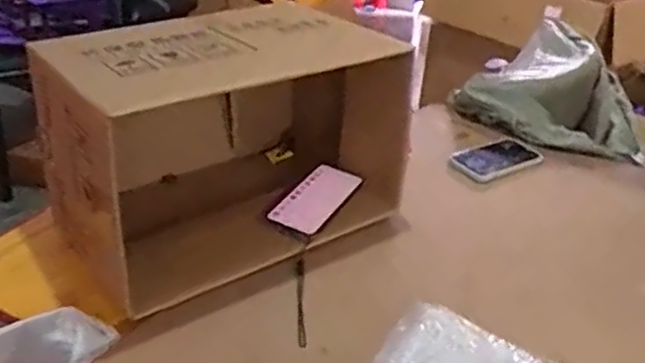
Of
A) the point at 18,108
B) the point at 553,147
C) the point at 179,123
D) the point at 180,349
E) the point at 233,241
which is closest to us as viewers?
the point at 180,349

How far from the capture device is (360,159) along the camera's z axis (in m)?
0.987

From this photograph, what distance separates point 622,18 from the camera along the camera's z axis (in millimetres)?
2446

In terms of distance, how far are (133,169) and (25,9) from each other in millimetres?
1633

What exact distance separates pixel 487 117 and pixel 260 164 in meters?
0.447

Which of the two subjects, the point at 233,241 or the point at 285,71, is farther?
the point at 233,241

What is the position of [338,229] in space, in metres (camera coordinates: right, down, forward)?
(0.022, 0.065, 0.910)

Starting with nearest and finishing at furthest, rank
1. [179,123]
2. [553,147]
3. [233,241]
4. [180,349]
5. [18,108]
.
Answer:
1. [180,349]
2. [233,241]
3. [179,123]
4. [553,147]
5. [18,108]

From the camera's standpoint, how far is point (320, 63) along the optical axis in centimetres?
79.3

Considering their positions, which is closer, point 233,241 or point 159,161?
point 233,241

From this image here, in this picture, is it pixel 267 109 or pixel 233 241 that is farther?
pixel 267 109

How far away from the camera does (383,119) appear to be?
3.155 feet

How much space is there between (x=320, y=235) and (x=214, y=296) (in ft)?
0.534

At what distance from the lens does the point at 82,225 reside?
846 mm

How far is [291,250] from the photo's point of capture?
0.866 m

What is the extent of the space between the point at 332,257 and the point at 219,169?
30.8 centimetres

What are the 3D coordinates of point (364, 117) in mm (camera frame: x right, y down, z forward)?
(61, -92, 959)

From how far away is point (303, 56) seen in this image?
31.58 inches

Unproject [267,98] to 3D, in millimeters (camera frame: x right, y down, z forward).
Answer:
(-87, -131, 1066)

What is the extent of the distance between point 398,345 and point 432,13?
217.7 centimetres

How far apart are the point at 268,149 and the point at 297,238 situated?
27.9cm

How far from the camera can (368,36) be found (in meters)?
0.839

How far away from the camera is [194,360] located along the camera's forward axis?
28.25 inches
